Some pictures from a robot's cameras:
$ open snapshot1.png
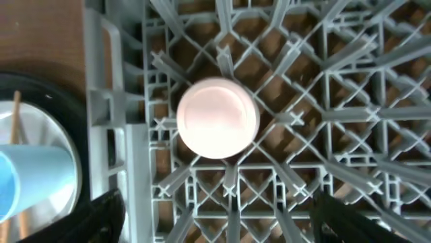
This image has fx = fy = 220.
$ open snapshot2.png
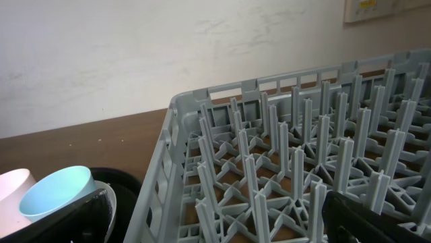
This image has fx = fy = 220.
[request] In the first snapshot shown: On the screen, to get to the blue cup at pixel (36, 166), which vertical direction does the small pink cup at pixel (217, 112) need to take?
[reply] down
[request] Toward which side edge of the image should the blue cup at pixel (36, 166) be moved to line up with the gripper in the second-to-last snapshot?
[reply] right
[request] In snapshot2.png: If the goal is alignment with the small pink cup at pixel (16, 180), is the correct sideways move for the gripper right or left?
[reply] left
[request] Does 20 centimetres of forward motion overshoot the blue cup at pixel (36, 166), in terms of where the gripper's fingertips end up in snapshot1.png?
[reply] yes
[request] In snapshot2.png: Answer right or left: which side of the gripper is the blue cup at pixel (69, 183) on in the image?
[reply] left
